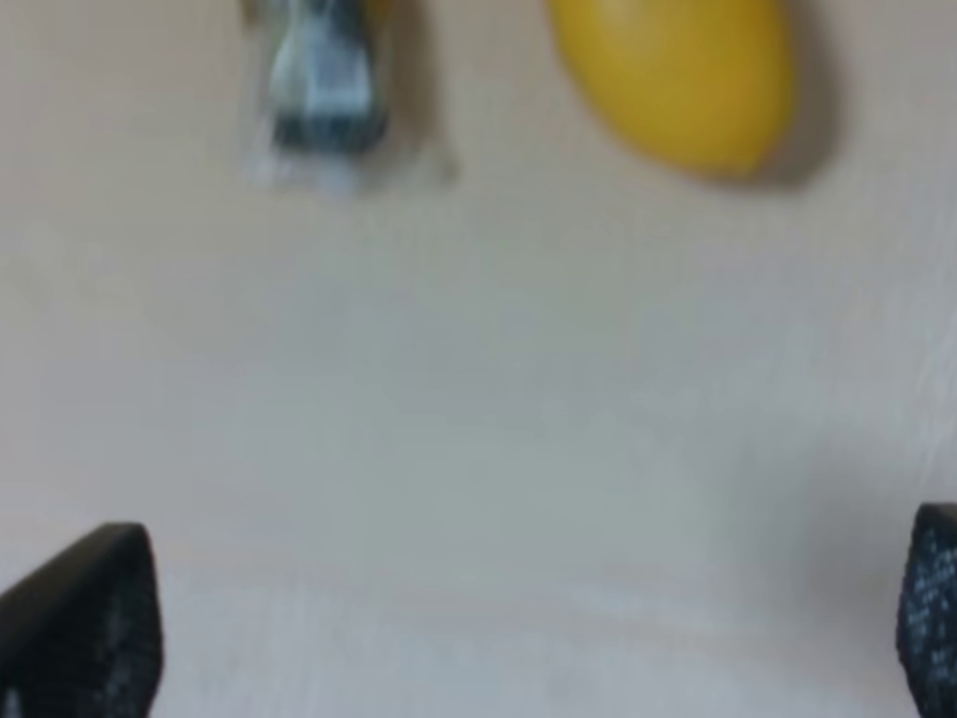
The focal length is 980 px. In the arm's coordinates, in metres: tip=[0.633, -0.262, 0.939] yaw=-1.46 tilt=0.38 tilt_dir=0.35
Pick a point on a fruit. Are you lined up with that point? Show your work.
Fruit: at (671, 34)
Going straight down, the gripper lands at: (545, 415)
Offset right in the picture ~ 0.032 m
Offset up in the picture ~ 0.104 m
Picture right, in the arm's axes = (cos(yaw), sin(yaw)) = (cos(-1.46), sin(-1.46)) = (0.111, -0.994)
Picture up, in the arm's axes = (-sin(yaw), cos(yaw)) = (0.994, 0.111)
Move = offset right * picture right + offset up * picture up = 0.032 * (0.111, -0.994) + 0.104 * (0.994, 0.111) = (0.107, -0.020) m
Goal = tip + move = (0.633, -0.262) + (0.107, -0.020) = (0.740, -0.282) m
Length of the move = sqrt(0.107**2 + (-0.020)**2) = 0.109 m
Lined up (within 0.02 m)? 0.109 >= 0.02, so no
